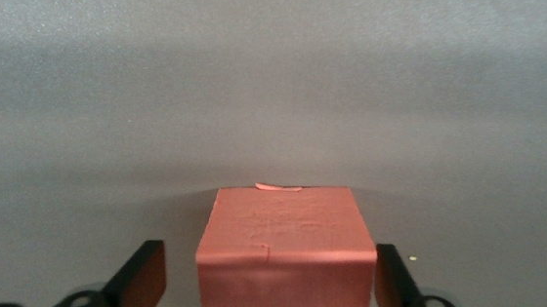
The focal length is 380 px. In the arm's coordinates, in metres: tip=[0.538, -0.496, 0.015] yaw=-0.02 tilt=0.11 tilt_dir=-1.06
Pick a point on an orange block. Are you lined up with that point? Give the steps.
Orange block: pixel (284, 237)
Going straight down, the gripper lands at: (270, 266)
Gap right in the picture ≈ 0.005 m
Gap up in the picture ≈ 0.027 m
Picture right, in the arm's axes = (cos(yaw), sin(yaw)) = (cos(-0.02), sin(-0.02)) = (1.000, -0.020)
Picture up, in the arm's axes = (-sin(yaw), cos(yaw)) = (0.020, 1.000)
Move = gap right * picture right + gap up * picture up = 0.005 * (1.000, -0.020) + 0.027 * (0.020, 1.000) = (0.006, 0.027) m
Goal = tip + move = (0.538, -0.496) + (0.006, 0.027) = (0.544, -0.469) m
Distance to move = sqrt(0.006^2 + 0.027^2) = 0.028 m
Lined up (within 0.02 m)? 0.028 >= 0.02, so no
